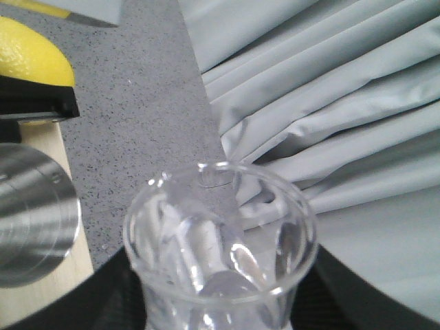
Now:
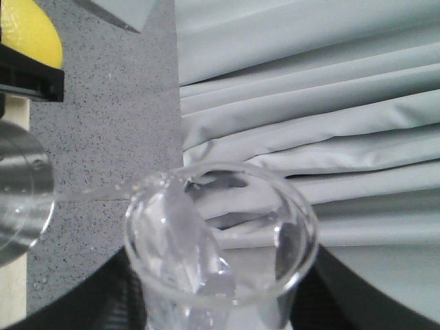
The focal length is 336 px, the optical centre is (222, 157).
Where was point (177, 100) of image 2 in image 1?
[202, 87]
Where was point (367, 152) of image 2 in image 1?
[412, 87]
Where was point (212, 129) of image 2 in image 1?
[243, 107]
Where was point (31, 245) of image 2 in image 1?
[65, 255]
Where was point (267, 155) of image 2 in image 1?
[304, 119]
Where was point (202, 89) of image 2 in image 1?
[223, 70]
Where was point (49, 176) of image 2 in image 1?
[69, 186]
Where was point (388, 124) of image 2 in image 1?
[429, 50]
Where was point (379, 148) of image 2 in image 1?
[424, 79]
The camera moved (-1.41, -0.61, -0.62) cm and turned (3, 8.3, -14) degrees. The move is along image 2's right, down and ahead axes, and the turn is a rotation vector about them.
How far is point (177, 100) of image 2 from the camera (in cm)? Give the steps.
Same point in image 1: (202, 87)
Lens distortion: small
With the camera's turn undone = (202, 87) rotated by (-3, -8.3, 14) degrees = (169, 95)
Disparity in x = 169 - 177 = -8 px, too small to triangulate
Estimated depth ~ 59.6 cm
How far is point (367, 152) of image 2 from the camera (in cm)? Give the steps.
Same point in image 1: (412, 87)
Lens distortion: small
With the camera's turn undone = (412, 87) rotated by (-3, -8.3, 14) degrees = (360, 148)
Disparity in x = 360 - 367 = -7 px, too small to triangulate
Estimated depth ~ 49.0 cm
